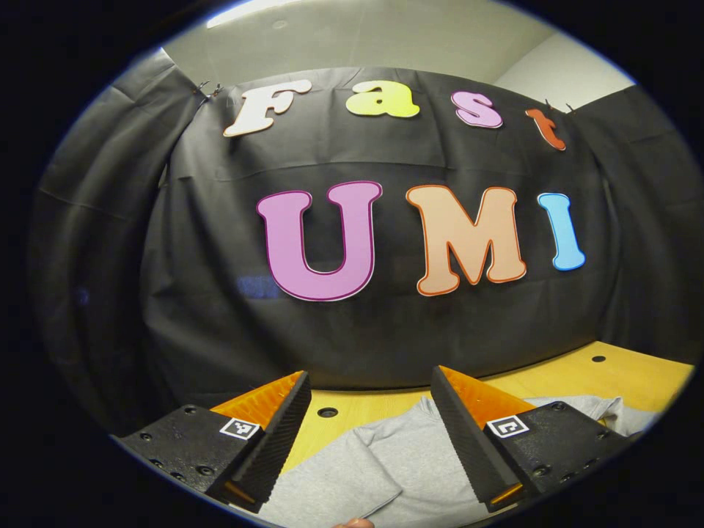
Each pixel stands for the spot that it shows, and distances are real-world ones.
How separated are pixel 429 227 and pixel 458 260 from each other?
11.9cm

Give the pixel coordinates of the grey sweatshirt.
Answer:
[408,457]

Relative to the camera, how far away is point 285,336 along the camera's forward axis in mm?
572

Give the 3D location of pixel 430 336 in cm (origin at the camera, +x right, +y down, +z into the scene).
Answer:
(19.7, 21.1, 55.0)

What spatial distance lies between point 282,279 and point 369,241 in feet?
0.800

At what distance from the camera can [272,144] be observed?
60.8cm

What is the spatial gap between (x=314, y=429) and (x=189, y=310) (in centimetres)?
47.6

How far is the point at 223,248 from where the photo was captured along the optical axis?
0.579 m

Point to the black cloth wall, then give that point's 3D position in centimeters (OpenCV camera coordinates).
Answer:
[372, 330], at (4.8, 18.8, 56.2)

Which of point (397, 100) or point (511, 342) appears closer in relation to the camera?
point (511, 342)

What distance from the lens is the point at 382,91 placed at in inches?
24.34

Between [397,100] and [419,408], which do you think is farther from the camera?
[397,100]

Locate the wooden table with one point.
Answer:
(599, 377)

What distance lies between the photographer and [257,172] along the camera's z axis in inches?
23.65

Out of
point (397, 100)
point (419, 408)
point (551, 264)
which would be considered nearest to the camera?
point (419, 408)

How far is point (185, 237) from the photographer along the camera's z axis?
0.556 meters

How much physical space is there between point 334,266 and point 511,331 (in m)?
0.512

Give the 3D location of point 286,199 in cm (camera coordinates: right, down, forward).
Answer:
(-17.6, -19.5, 58.6)

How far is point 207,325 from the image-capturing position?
1.786ft

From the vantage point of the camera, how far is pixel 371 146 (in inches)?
23.35
